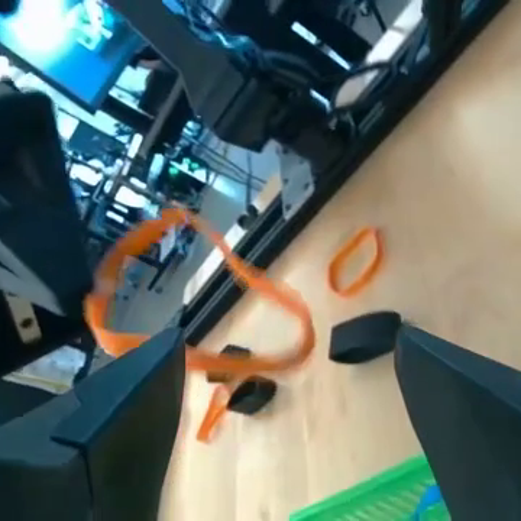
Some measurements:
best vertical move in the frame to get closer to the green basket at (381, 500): down
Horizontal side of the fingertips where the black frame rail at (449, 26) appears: right
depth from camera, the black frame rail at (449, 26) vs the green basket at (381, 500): farther
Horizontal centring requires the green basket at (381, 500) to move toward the left.
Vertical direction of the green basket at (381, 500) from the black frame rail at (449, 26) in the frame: down
